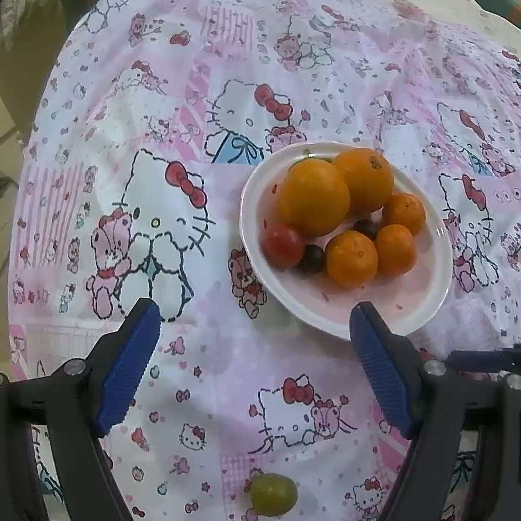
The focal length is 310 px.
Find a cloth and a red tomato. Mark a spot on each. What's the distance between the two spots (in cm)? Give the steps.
Cloth: pixel (155, 122), depth ≈ 27.0 cm
Red tomato: pixel (281, 243), depth ≈ 22.2 cm
Gap across the image ≈ 15.6 cm
Depth gap = 27.0 - 22.2 = 4.8 cm
Total distance = √(gap across the image² + depth gap²) = √(15.6² + 4.8²) = 16.3 cm
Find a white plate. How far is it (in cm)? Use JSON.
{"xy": [407, 301], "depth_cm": 23.0}
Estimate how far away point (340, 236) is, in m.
0.236
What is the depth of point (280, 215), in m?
0.245
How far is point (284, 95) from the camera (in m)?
0.341
